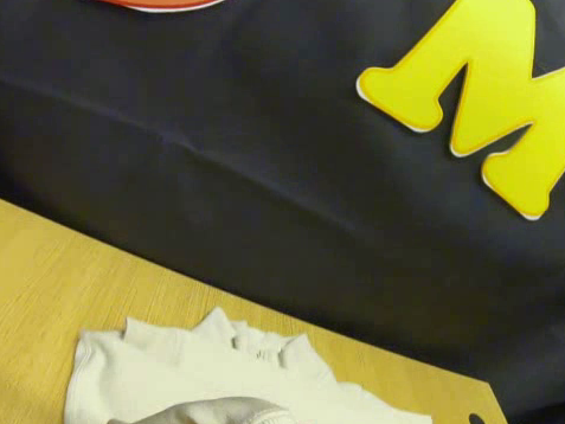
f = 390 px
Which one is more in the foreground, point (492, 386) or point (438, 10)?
Point (438, 10)
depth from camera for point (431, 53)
39.5 centimetres
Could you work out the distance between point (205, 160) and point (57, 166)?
20.3 centimetres
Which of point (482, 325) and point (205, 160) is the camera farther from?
Point (482, 325)
